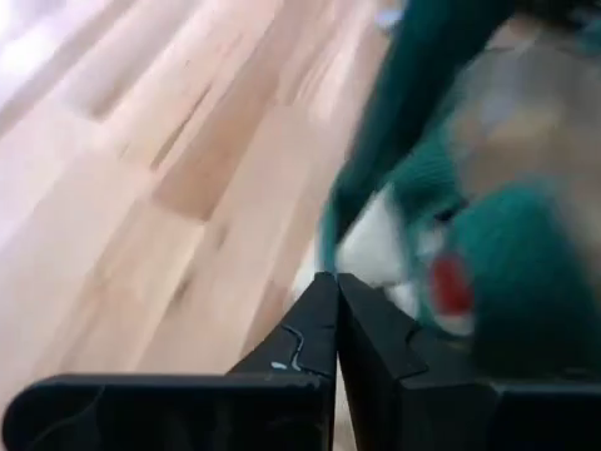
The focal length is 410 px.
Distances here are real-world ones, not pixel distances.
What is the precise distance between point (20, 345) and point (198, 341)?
8.1 centimetres

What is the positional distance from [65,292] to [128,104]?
134 millimetres

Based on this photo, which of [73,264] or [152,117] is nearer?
[73,264]

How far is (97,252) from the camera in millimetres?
214

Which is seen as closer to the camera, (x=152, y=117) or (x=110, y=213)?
(x=110, y=213)

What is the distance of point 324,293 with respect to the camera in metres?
0.091

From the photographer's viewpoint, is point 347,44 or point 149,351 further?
point 347,44

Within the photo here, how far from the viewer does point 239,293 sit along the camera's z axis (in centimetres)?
21.9

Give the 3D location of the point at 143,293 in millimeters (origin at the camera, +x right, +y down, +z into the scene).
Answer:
(-81, 35, 209)

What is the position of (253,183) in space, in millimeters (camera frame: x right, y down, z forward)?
(-30, -27, 259)

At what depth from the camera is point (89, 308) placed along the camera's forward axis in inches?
7.83

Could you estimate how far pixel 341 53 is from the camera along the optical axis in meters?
0.347

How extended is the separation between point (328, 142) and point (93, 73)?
170 mm

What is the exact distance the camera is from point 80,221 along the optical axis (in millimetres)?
221

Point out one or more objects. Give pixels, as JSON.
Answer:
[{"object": "green webbing strap", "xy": [376, 163]}]

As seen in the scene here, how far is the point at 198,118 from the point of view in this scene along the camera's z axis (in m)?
0.276

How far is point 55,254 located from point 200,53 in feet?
0.612

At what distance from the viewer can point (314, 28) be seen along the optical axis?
0.357 metres
